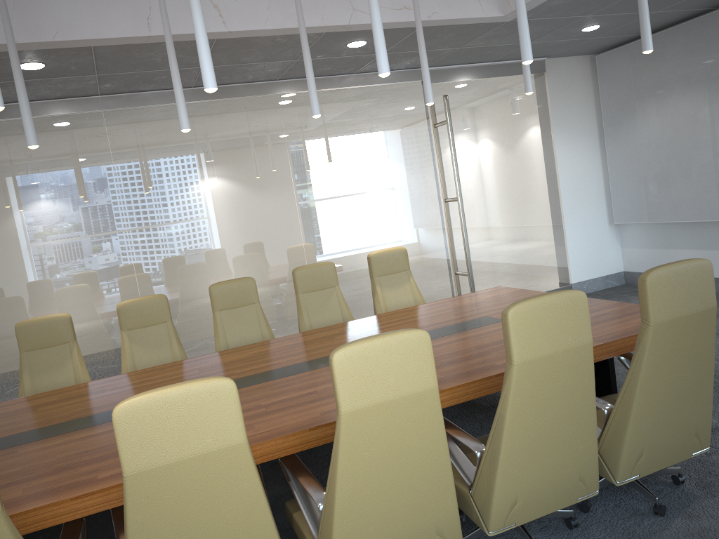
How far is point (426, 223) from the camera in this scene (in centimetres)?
835

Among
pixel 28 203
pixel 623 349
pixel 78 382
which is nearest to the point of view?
pixel 623 349

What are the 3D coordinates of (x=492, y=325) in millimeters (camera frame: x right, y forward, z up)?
(964, 4513, -410)

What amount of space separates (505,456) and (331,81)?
19.5ft

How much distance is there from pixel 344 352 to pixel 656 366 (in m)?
1.67

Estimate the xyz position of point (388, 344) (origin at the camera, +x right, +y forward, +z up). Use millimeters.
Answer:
(116, 2478, -298)

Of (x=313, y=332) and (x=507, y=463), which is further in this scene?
(x=313, y=332)

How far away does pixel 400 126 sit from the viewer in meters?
8.15

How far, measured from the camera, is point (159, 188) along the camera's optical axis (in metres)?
7.11

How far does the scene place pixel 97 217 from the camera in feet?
22.6

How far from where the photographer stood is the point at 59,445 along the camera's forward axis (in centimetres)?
338

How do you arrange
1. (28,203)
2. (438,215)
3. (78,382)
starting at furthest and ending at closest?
(438,215)
(28,203)
(78,382)

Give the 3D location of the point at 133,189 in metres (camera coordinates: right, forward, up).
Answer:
(-2.54, 7.01, 0.91)

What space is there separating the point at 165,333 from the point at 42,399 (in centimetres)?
122

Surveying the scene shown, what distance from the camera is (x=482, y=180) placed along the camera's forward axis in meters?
8.67

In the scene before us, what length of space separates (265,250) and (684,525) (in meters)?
5.41

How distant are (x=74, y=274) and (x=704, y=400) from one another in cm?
613

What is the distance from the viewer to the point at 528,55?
390cm

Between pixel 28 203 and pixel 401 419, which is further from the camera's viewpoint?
pixel 28 203

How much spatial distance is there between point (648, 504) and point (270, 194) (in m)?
5.37

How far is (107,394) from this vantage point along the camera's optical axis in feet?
14.1

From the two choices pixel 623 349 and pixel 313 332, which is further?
pixel 313 332

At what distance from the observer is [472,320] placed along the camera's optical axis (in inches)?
189
